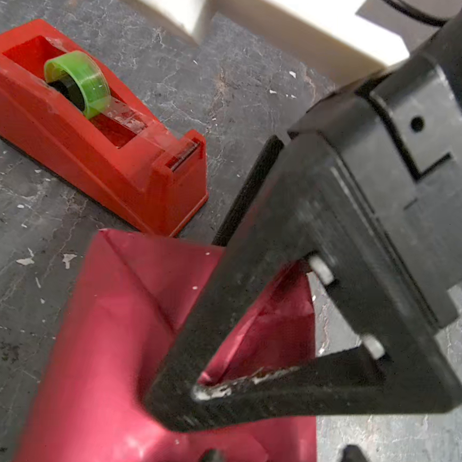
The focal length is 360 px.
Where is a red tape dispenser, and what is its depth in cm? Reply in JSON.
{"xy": [63, 108], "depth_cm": 22.0}
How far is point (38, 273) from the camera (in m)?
0.234
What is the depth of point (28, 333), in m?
0.217
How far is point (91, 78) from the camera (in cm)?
22.7
